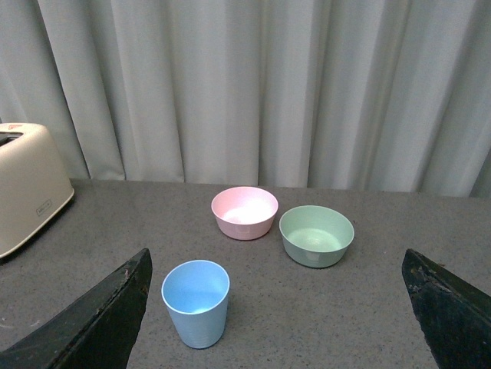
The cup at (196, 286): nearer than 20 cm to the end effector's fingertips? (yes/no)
no
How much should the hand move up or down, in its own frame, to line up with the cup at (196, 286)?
down by 23.6 cm
